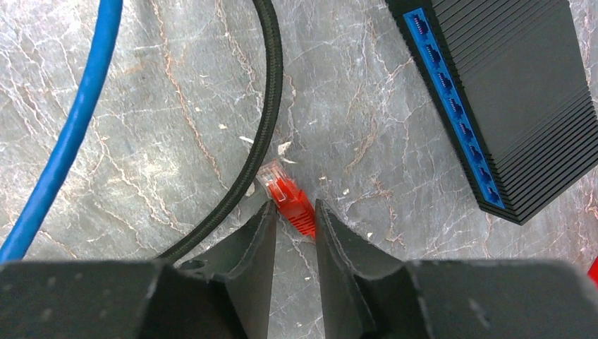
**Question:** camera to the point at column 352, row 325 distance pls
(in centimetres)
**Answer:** 6.1

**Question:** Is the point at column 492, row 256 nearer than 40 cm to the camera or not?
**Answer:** Yes.

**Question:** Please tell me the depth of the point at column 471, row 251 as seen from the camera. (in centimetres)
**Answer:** 19.9

